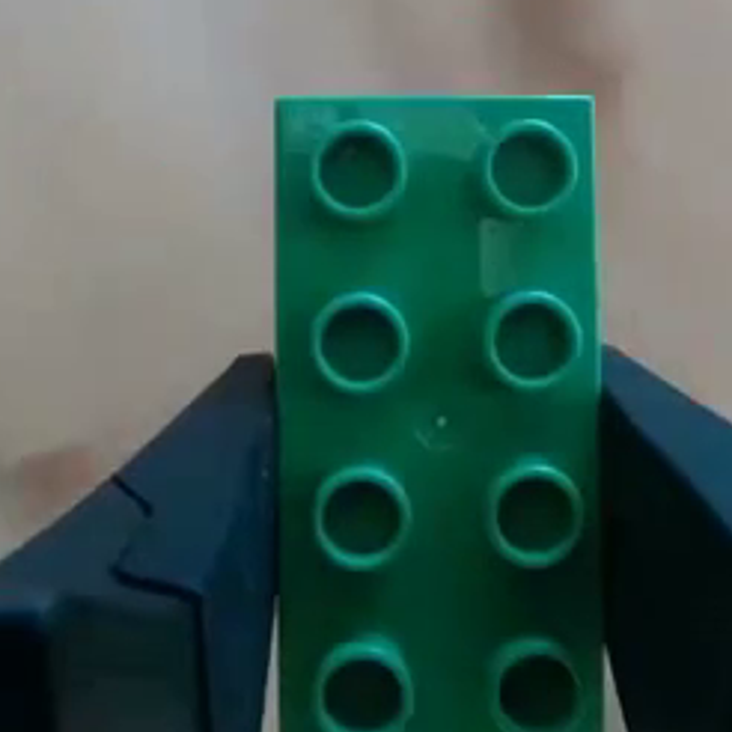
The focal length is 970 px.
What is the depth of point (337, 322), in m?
0.087
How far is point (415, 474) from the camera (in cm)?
8.6
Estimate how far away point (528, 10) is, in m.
0.172
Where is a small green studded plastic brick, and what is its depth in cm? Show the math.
Pixel: (438, 325)
Endpoints: (281, 427), (593, 424)
Apparent size = sqrt((593 - 281)^2 + (427 - 424)^2) = 312 px
True size: about 2.9 cm
Depth = focal length * true size / apparent size = 970 * 2.9 / 312 = 9.0 cm
